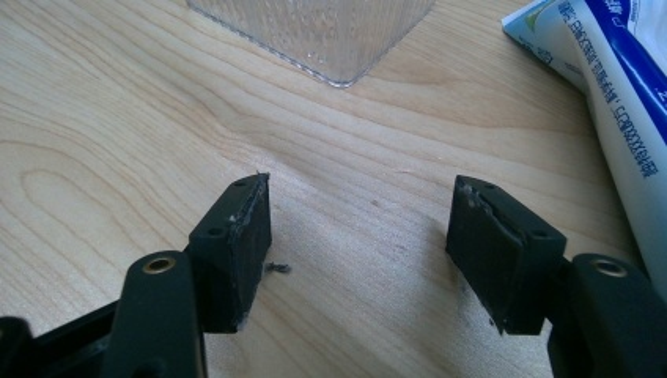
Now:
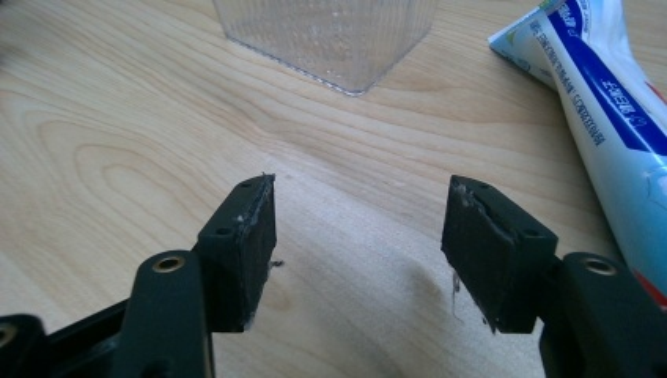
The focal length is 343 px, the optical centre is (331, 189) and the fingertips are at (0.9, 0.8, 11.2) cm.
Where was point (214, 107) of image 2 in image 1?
[168, 97]
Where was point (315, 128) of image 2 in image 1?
[290, 128]
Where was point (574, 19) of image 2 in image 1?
[621, 4]
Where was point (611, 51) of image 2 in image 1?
[660, 46]
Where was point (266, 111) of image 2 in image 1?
[231, 103]
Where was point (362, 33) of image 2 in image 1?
[352, 7]
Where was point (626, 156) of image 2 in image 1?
out of view
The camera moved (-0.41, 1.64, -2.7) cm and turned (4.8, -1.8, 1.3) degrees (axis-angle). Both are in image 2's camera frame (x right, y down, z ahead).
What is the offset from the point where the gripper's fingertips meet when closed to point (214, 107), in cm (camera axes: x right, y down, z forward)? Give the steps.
In image 1: (168, 97)
Lens distortion: small
Without the rotation = (168, 97) rotated by (-4.8, 1.8, -1.3) degrees = (182, 132)
Disparity in x = 182 - 214 = -32 px
Pixels from centre = 182 - 331 = -149 px
Depth = (focal length · move right - pixels from centre · move ahead) / disparity = (343 · (-0.41) - (-149) · (-2.7)) / (-32) = (-140.63 - 402.3) / (-32) = -542.93 / (-32) = 17.0 cm
Right of the camera = (x - centre x) · depth / focal length = (214 - 331) · 17.0 / 343 = -5.8 cm
Down from the camera = (y - centre y) · depth / focal length = (107 - 189) · 17.0 / 343 = -4.1 cm
From the fingertips = (right, down, depth) - fingertips = (-5.8, -4.1, 17.0) - (0.9, 0.8, 11.2) = (-6.7, -4.9, 5.8) cm
Between the fingers? no
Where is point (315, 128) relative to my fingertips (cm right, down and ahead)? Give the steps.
In image 1: (290, 128)
Lens distortion: small
Without the rotation = (290, 128) rotated by (-4.8, 1.8, -1.3) degrees = (300, 158)
Disparity in y = 158 - 128 = 30 px
Pixels from centre = 158 - 189 = -31 px
Depth = (focal length · move down - pixels from centre · move ahead) / disparity = (343 · 1.64 - (-31) · (-2.7)) / 30 = (562.52 - 83.7) / 30 = 478.82 / 30 = 16.0 cm
Right of the camera = (x - centre x) · depth / focal length = (315 - 331) · 16.0 / 343 = -0.7 cm
Down from the camera = (y - centre y) · depth / focal length = (128 - 189) · 16.0 / 343 = -2.8 cm
From the fingertips = (right, down, depth) - fingertips = (-0.7, -2.8, 16.0) - (0.9, 0.8, 11.2) = (-1.6, -3.6, 4.8) cm
Between the fingers? no
